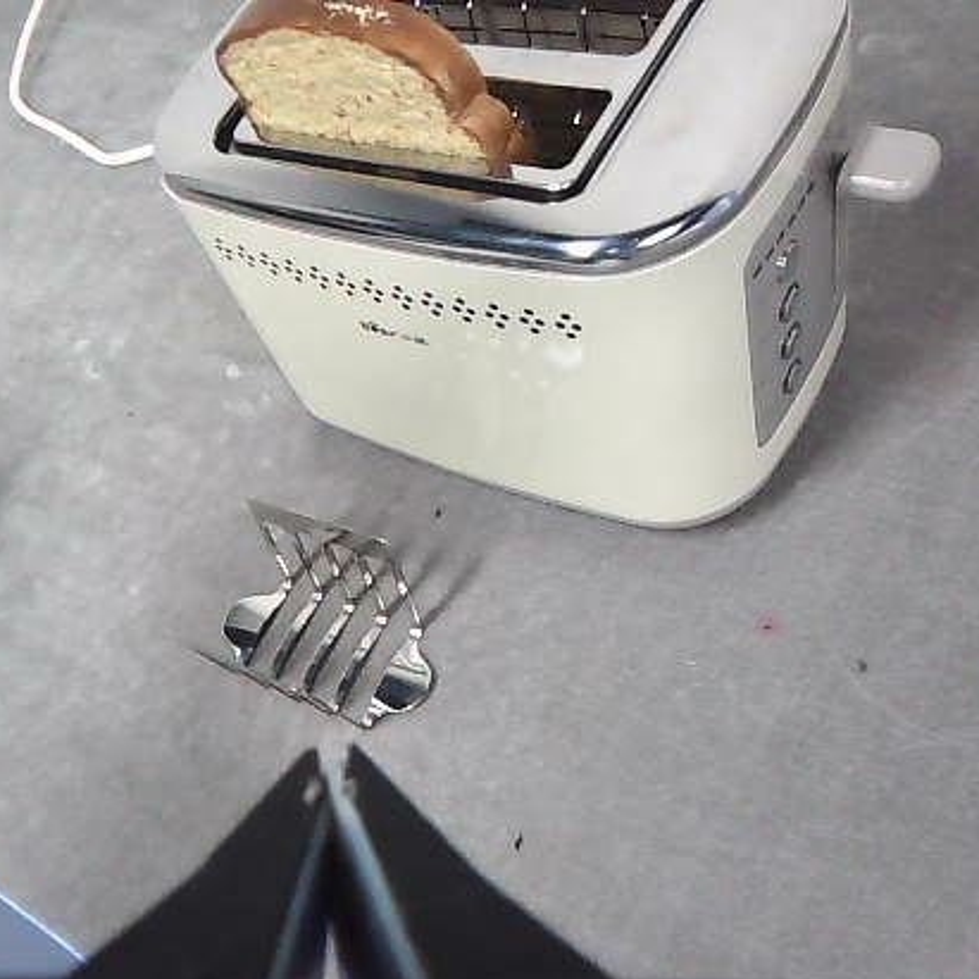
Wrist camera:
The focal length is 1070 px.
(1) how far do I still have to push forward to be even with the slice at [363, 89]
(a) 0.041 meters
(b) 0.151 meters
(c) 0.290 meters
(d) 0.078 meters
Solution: (c) 0.290 meters
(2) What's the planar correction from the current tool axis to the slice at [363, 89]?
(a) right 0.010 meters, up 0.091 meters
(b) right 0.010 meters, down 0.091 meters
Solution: (a) right 0.010 meters, up 0.091 meters
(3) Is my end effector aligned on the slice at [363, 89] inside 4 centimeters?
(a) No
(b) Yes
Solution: (a) No
